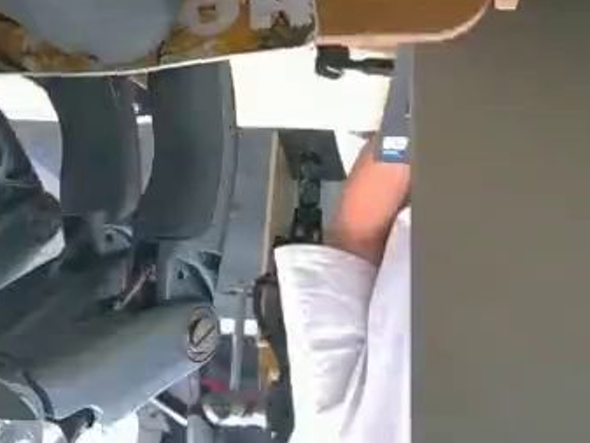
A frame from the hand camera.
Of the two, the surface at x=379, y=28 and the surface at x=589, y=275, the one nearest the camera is the surface at x=379, y=28.
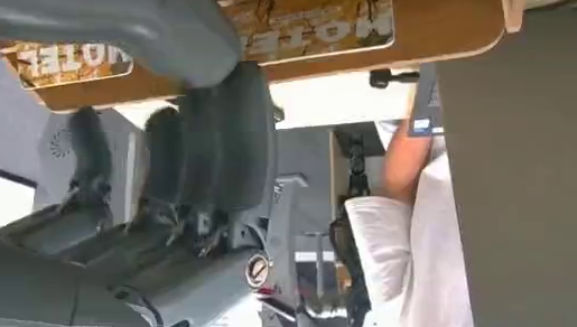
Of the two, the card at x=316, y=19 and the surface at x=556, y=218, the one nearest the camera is the card at x=316, y=19.
